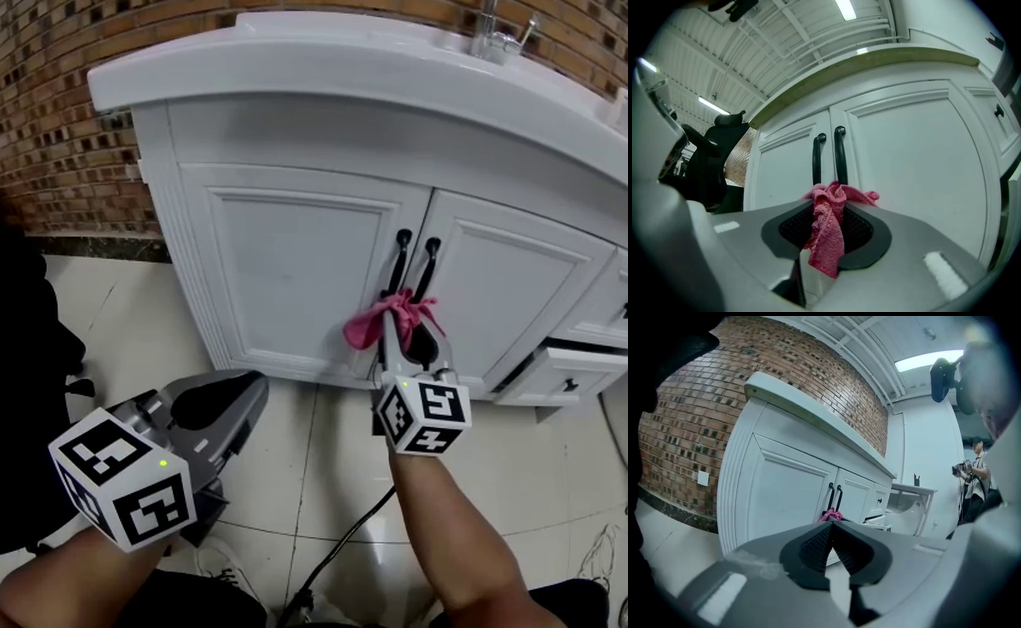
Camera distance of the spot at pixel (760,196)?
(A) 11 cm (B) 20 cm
B

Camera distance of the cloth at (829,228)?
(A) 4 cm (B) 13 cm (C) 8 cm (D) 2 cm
C

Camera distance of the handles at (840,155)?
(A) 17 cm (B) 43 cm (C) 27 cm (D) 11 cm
D

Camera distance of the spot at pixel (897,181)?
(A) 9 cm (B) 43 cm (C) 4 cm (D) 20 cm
A

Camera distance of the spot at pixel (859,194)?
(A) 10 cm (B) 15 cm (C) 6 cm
A

